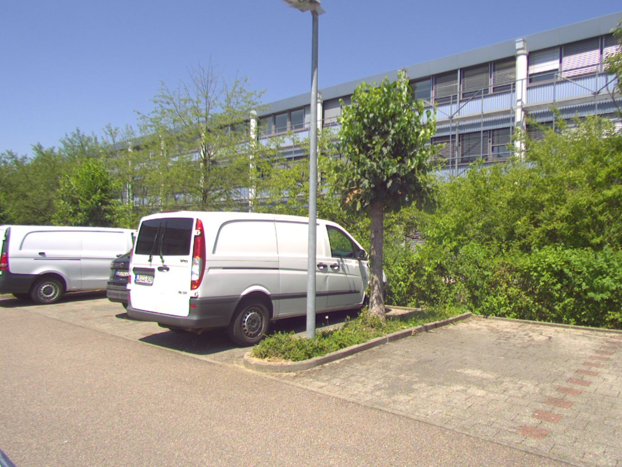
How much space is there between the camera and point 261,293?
21.7 ft

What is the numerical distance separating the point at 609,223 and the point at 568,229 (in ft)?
2.55

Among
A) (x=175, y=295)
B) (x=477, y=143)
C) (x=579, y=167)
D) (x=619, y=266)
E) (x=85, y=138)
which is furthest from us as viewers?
(x=85, y=138)

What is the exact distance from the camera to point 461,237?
1021 centimetres

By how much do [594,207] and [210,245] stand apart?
690 cm

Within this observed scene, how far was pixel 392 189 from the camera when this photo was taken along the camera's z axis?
254 inches

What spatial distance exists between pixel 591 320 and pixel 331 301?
4459mm

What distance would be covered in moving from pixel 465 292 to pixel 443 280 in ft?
1.85

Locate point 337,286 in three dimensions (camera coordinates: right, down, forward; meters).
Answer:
(0.48, 0.89, 7.78)

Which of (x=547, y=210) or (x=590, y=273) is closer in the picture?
(x=590, y=273)

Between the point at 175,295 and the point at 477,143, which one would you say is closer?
the point at 175,295

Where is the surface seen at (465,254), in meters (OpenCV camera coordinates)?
(3.75, 0.49, 10.51)

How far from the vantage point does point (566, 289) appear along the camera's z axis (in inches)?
301

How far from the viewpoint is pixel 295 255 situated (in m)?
7.02

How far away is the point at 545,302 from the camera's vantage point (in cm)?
814

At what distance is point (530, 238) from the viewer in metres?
8.67

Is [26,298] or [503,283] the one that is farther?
[26,298]

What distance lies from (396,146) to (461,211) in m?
4.22

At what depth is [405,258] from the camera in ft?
32.3

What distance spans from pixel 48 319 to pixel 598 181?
10.9 metres

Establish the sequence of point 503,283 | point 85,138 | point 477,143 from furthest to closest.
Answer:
point 85,138 > point 477,143 > point 503,283

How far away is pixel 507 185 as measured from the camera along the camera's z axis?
33.6 ft

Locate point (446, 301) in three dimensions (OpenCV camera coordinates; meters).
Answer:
(2.87, 1.40, 9.22)
